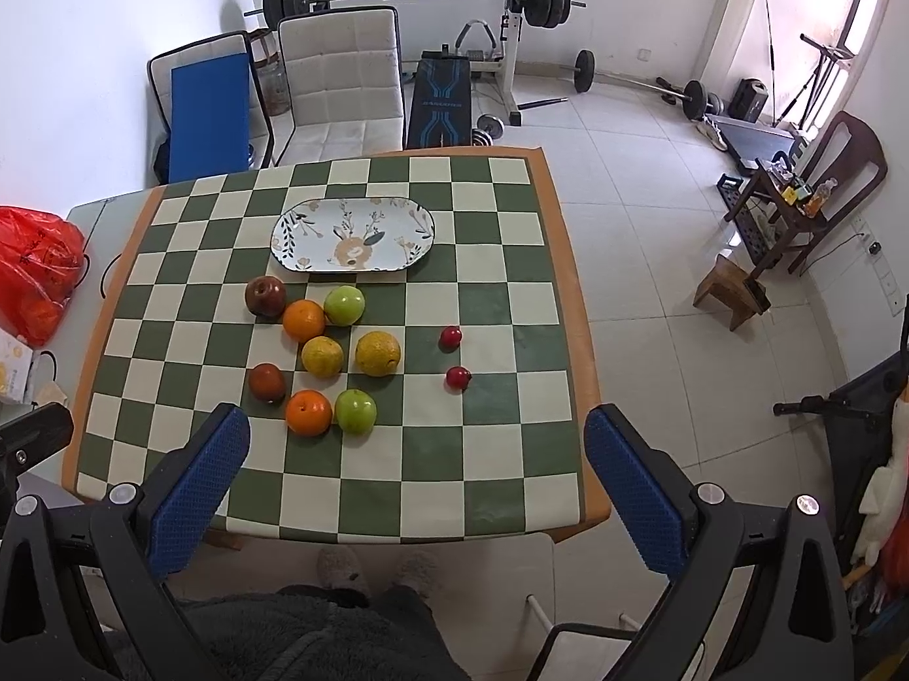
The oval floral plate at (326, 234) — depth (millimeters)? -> 688 millimeters
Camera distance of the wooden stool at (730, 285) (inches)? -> 48.6 inches
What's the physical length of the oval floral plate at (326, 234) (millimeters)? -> 282 millimeters
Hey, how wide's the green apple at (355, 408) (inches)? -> 2.1 inches
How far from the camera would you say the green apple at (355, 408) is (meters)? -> 0.493 meters
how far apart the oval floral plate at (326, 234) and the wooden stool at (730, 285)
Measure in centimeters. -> 150.0 centimeters
